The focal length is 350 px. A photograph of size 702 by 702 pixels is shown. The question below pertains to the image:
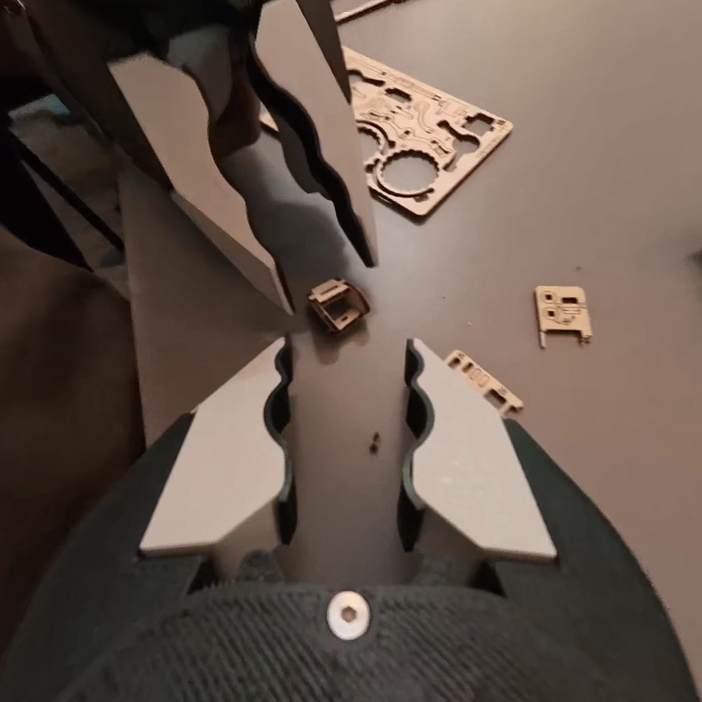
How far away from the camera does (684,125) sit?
0.698 feet

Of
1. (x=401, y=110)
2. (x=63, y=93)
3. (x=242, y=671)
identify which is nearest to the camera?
(x=242, y=671)

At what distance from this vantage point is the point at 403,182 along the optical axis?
0.214m

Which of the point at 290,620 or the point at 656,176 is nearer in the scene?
the point at 290,620

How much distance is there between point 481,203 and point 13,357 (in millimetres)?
245

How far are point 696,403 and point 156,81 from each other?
24.4 centimetres

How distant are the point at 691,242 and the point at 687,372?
73mm

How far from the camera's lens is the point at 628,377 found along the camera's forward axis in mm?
156

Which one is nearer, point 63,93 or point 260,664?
point 260,664

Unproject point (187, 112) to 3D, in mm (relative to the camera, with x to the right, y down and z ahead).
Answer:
(-59, -85, 133)

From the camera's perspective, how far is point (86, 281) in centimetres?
20.9

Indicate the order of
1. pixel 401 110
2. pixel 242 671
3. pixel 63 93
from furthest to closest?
pixel 401 110
pixel 63 93
pixel 242 671

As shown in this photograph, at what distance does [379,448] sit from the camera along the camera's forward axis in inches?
6.02

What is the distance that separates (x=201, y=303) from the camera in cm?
19.2

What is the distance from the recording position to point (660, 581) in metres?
0.124

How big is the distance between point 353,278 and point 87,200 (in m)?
1.490

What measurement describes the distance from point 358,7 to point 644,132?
226 millimetres

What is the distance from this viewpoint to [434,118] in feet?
0.752

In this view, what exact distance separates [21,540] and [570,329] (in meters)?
0.248

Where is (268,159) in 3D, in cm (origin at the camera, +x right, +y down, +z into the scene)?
(-5.2, -12.0, 23.2)

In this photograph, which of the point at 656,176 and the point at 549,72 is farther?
the point at 549,72

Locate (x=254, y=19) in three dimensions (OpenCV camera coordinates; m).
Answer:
(-0.037, -0.126, 0.143)

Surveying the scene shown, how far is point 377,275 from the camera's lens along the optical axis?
0.190 metres
